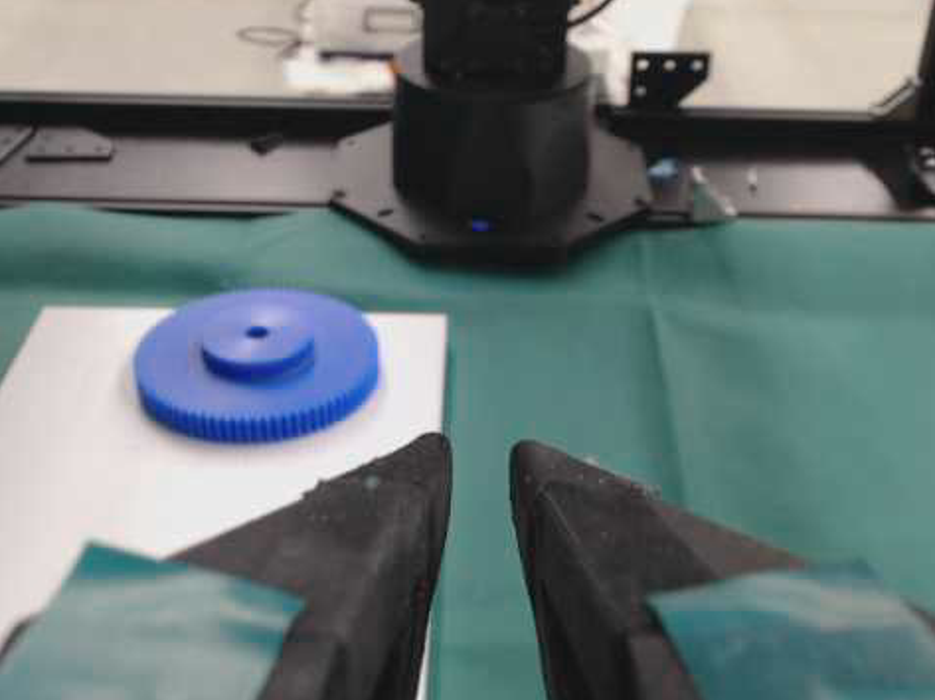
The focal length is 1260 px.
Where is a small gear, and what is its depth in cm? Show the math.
Pixel: (250, 366)
Opposite edges: (135, 366), (378, 366)
Apparent size = 378 - 135 = 243 px
True size: about 12.2 cm
Depth = focal length * true size / apparent size = 1260 * 12.2 / 243 = 63.3 cm
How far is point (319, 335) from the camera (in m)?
0.654
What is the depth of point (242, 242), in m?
0.772
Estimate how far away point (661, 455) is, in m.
0.599
